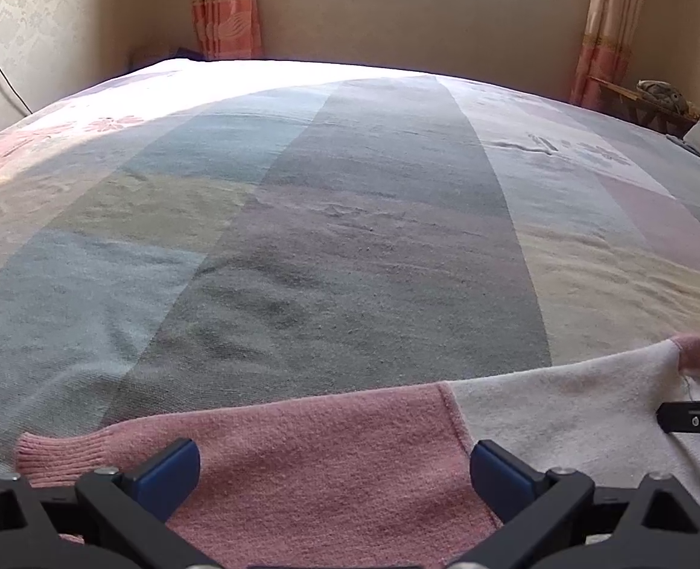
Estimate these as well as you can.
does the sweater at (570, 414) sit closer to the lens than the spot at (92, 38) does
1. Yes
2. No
1. Yes
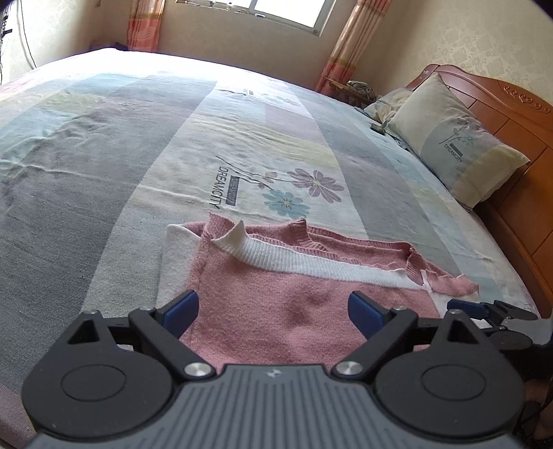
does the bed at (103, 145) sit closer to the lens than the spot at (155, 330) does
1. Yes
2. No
2. No
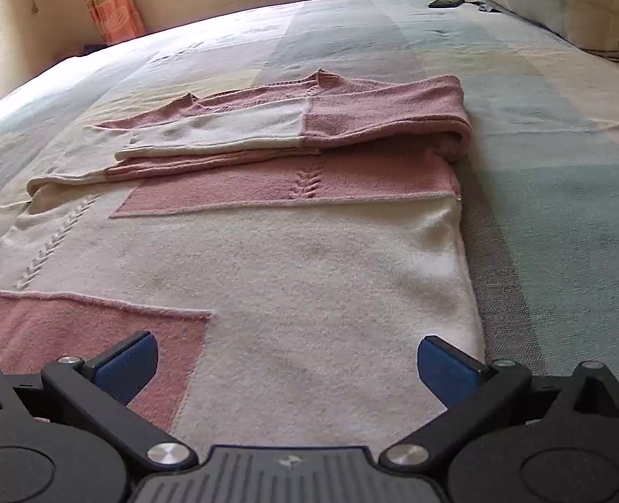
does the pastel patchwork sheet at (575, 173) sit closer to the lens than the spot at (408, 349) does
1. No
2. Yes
1. No
